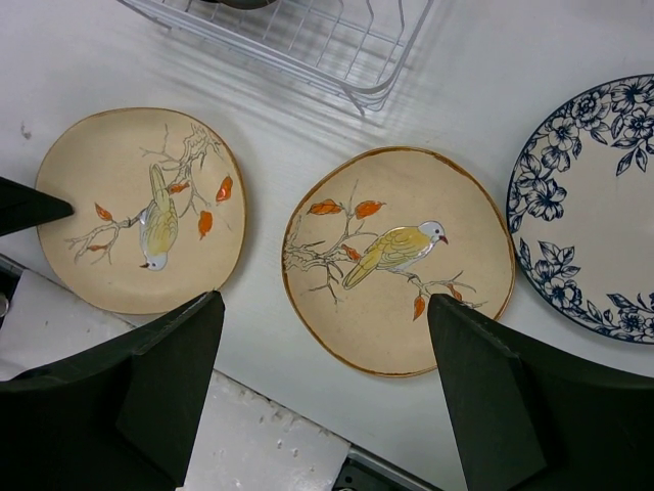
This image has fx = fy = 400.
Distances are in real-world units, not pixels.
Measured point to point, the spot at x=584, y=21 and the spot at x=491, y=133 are 4.9 inches apart.
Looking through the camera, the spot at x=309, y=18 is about 15.5 inches away.
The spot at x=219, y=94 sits 16.2 inches from the camera.
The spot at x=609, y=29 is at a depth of 13.6 inches.
